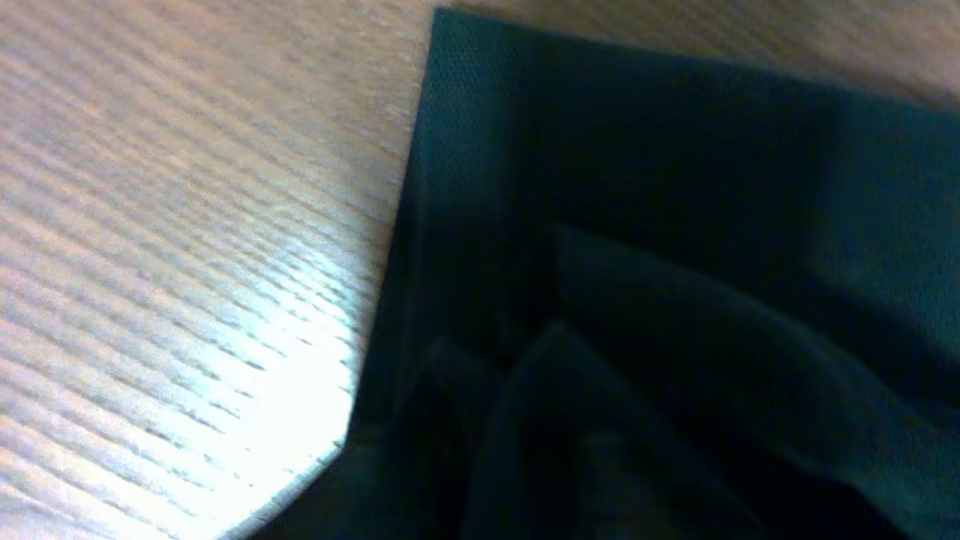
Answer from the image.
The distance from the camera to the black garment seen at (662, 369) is 111 mm.
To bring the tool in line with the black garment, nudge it right.
